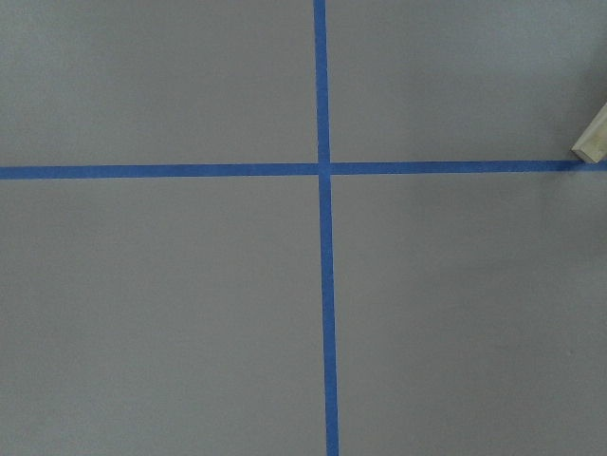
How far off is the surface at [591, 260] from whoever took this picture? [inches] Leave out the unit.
14.8
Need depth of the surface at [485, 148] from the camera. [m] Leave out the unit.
0.374
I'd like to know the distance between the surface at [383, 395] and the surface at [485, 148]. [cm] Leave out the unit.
22.2
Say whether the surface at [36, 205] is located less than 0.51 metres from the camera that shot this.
Yes
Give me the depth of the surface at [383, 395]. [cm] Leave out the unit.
35.8
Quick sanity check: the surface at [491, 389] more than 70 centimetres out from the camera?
No
